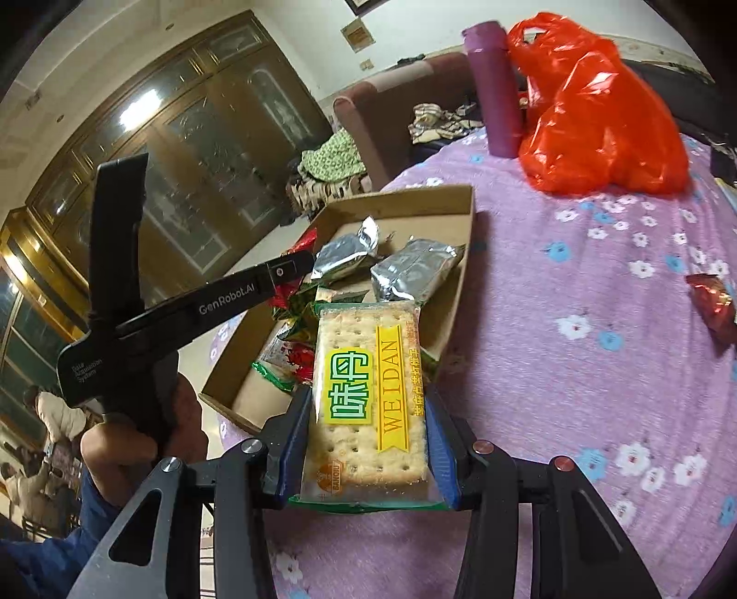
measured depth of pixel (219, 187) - 97.6 in
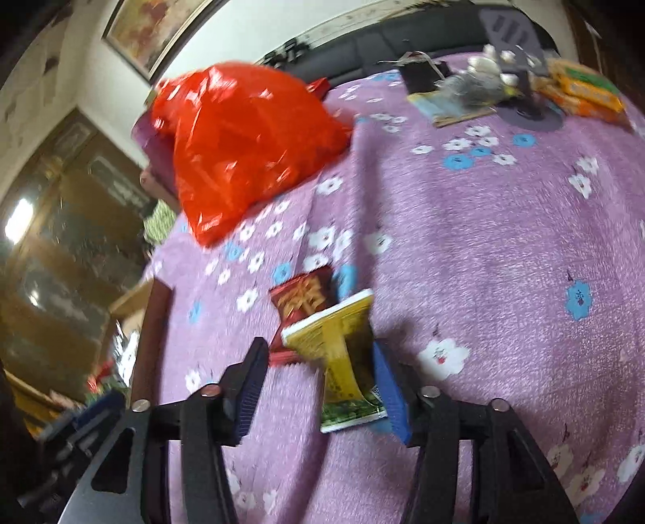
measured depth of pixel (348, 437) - 4.6 in
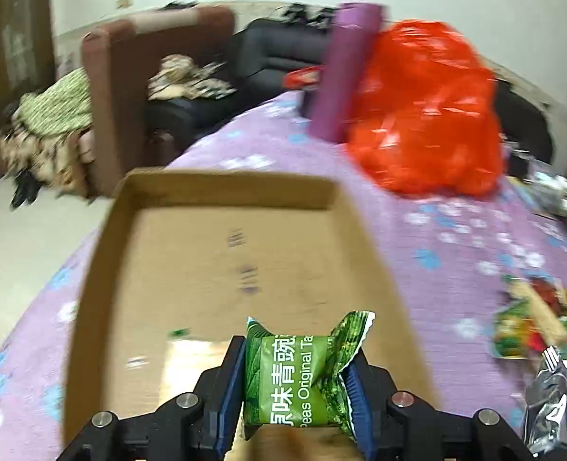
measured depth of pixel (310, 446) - 5.0 in
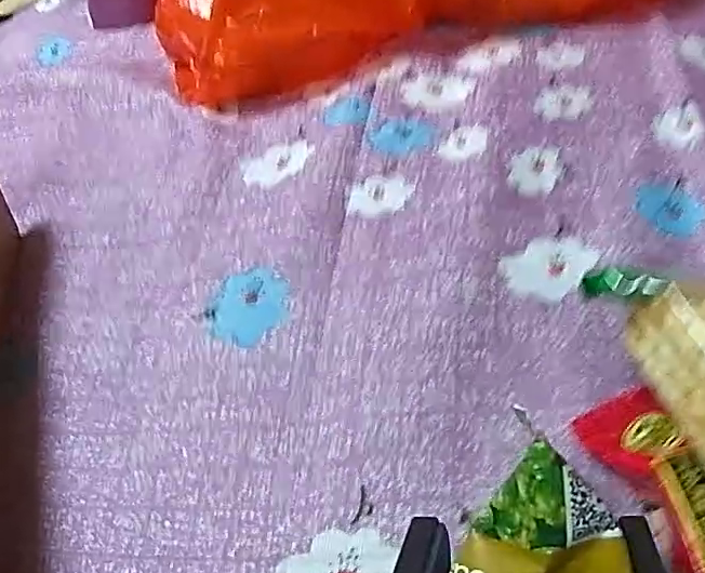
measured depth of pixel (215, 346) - 7.2 in
